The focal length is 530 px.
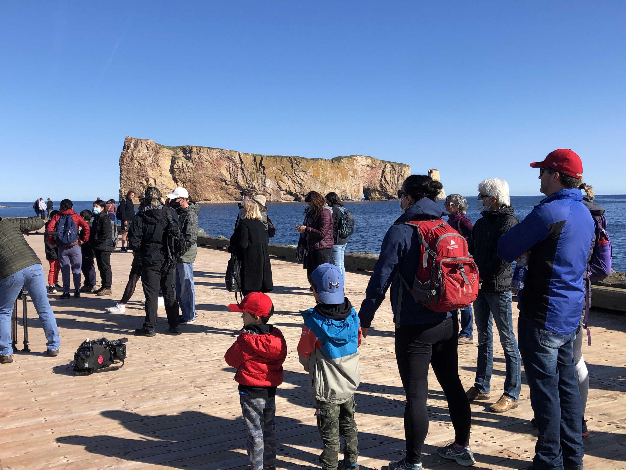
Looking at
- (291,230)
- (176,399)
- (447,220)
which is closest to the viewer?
(176,399)

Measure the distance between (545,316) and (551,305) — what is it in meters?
0.07

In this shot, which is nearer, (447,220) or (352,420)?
(352,420)

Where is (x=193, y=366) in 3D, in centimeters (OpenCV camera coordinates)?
(-128, 141, 570)

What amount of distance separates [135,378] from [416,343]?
3.38 meters

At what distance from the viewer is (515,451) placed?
3.56m

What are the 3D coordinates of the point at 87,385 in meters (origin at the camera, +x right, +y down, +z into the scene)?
(-2.17, 1.45, 5.13)

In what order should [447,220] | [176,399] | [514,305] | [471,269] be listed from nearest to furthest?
1. [471,269]
2. [176,399]
3. [447,220]
4. [514,305]

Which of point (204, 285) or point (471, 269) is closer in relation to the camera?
point (471, 269)

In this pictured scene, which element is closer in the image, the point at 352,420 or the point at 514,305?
the point at 352,420

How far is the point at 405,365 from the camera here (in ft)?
10.2

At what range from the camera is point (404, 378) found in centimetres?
310

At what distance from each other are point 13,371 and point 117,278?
6.43 metres

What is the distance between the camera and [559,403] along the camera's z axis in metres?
3.02

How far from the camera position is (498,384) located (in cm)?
498

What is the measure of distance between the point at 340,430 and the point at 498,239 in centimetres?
198

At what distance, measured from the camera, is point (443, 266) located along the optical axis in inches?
116

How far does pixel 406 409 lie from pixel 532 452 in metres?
1.08

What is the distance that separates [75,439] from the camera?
12.8ft

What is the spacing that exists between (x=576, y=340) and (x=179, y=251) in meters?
5.02

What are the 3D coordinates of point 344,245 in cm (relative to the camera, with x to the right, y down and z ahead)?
(54, 18, 882)

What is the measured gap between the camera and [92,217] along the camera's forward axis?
12.1m

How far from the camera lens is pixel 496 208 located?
4.29 metres
